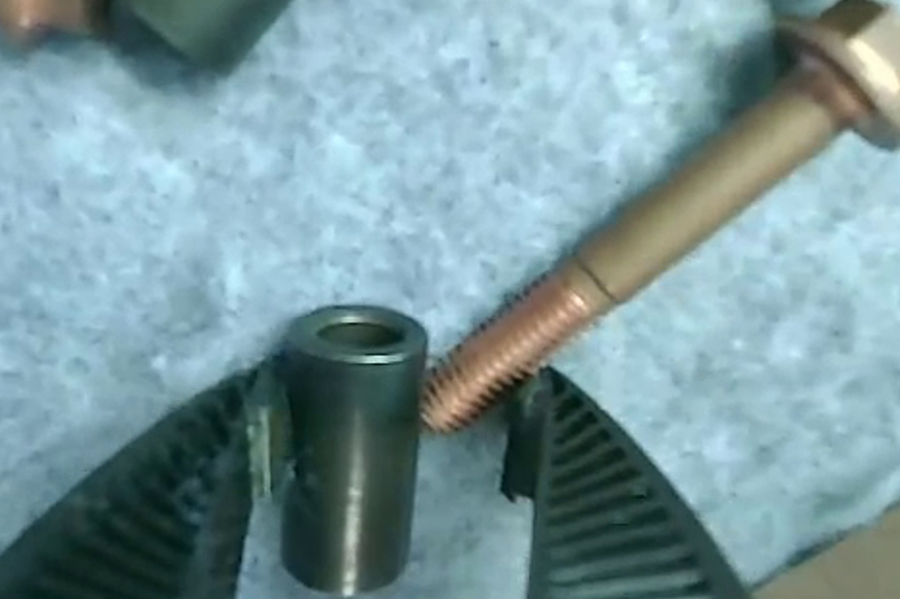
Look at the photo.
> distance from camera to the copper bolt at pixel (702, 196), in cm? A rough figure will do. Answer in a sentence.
The camera is 11 centimetres from the copper bolt at pixel (702, 196).
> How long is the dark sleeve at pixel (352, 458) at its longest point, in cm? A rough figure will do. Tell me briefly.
Around 4 centimetres long.
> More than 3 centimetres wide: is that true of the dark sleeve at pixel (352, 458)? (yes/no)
No
